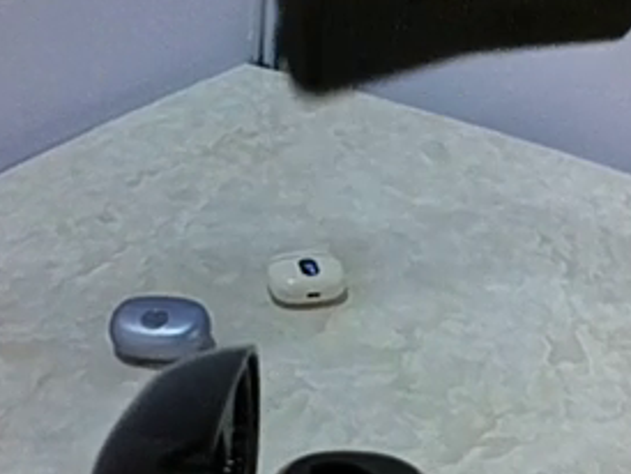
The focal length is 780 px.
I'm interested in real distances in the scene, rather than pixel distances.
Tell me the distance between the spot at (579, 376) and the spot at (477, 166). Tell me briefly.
roughly 0.311 metres
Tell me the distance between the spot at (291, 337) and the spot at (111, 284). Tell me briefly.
roughly 0.139 metres
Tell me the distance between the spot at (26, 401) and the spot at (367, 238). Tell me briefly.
roughly 0.296 metres
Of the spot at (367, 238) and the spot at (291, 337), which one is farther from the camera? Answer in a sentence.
The spot at (367, 238), it's more distant.
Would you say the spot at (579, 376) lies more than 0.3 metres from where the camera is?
yes
